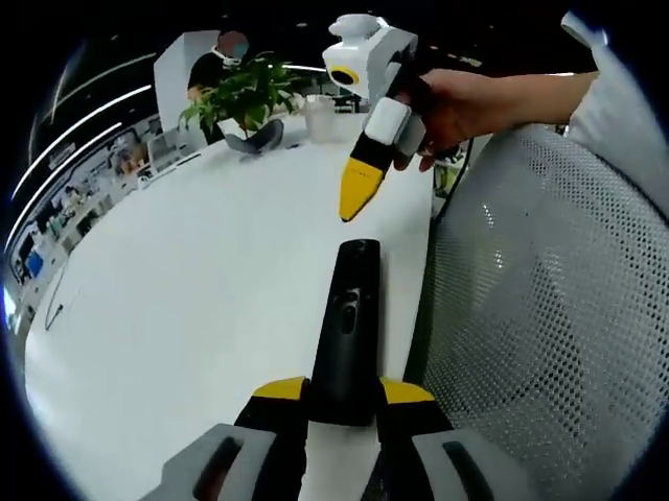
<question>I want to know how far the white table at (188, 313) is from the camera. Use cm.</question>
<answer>16.6 centimeters</answer>
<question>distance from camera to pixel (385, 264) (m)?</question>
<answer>0.200 meters</answer>
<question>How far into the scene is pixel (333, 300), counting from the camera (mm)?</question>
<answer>145 millimeters</answer>
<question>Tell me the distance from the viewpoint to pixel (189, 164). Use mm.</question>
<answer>625 millimeters</answer>
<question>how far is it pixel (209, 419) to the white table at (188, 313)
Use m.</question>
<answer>0.102 meters</answer>
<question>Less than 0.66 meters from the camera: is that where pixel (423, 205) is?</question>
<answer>yes</answer>
